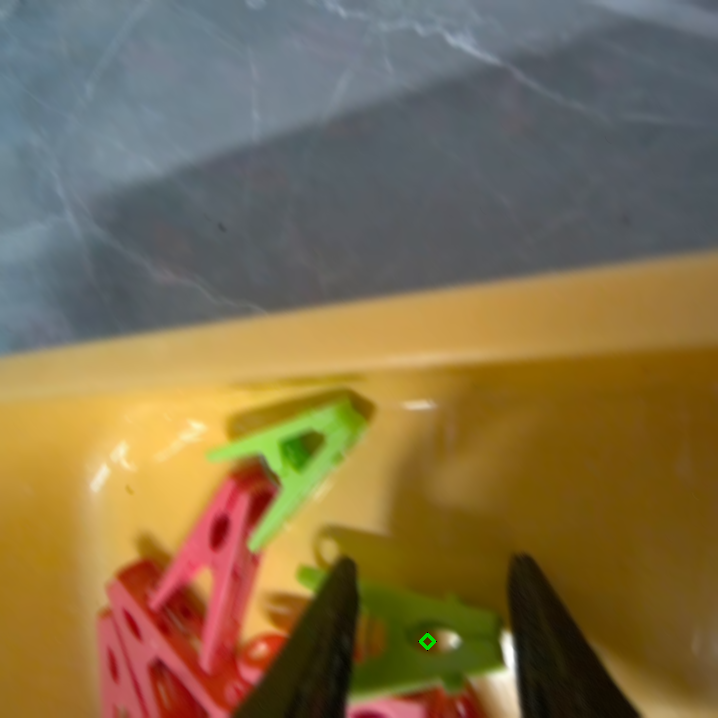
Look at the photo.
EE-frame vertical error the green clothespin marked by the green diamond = 0.018 m down
